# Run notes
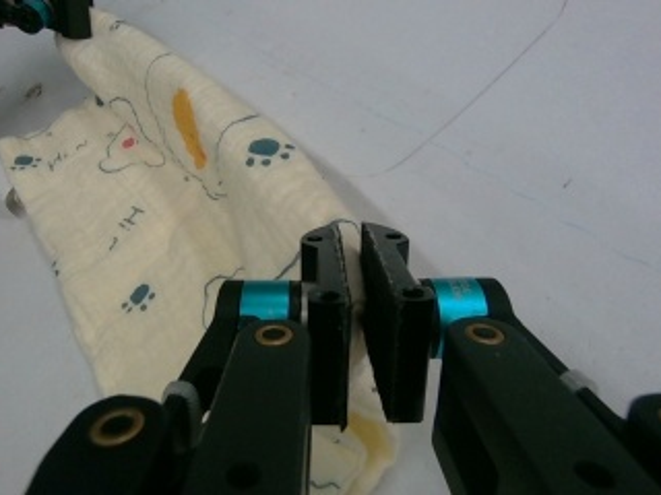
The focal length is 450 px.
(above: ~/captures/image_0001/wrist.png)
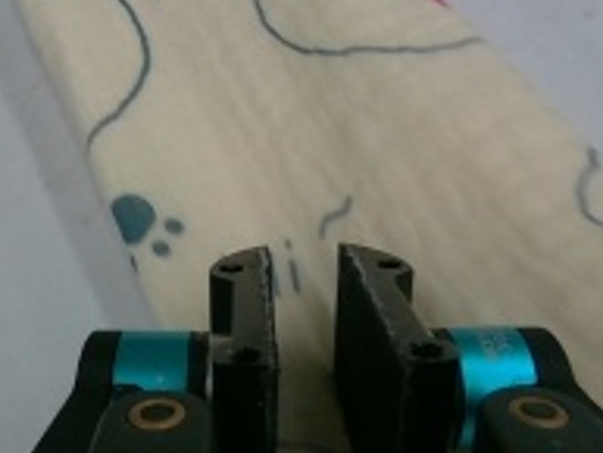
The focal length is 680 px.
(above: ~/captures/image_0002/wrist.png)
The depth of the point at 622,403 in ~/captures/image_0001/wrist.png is 12.7 cm.
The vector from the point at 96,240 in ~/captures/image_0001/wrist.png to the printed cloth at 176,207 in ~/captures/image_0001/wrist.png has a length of 4.7 cm.
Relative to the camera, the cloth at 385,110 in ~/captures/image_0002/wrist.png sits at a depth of 14.3 cm.
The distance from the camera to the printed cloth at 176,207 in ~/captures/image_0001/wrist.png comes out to 21.7 cm.
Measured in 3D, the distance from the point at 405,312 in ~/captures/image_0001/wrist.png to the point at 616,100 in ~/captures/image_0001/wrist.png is 15.5 cm.
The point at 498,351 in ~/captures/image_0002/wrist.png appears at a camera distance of 7.9 cm.
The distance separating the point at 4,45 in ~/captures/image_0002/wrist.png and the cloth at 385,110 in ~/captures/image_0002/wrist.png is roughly 10.4 cm.
